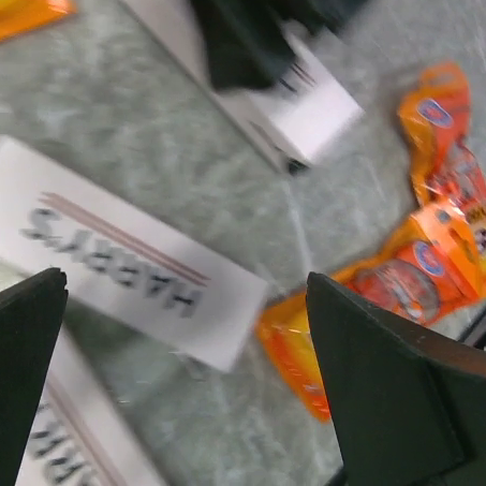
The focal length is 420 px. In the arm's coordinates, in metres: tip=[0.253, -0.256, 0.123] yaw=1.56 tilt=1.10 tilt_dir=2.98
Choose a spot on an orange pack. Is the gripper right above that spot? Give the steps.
Orange pack: at (450, 258)
Where the gripper would land: (147, 292)
Offset right in the picture ≈ 0.216 m
Offset up in the picture ≈ 0.030 m
Picture right, in the arm's axes = (cos(yaw), sin(yaw)) = (cos(1.56), sin(1.56)) = (0.011, 1.000)
Picture up, in the arm's axes = (-sin(yaw), cos(yaw)) = (-1.000, 0.011)
Move = offset right · picture right + offset up · picture up = 0.216 · (0.011, 1.000) + 0.030 · (-1.000, 0.011) = (-0.028, 0.216) m
New position = tip + move = (0.253, -0.256) + (-0.028, 0.216) = (0.225, -0.040) m
Length of the move = √((-0.028)² + 0.216²) = 0.218 m
Lined up (within 0.02 m)? 0.218 ≥ 0.02, so no
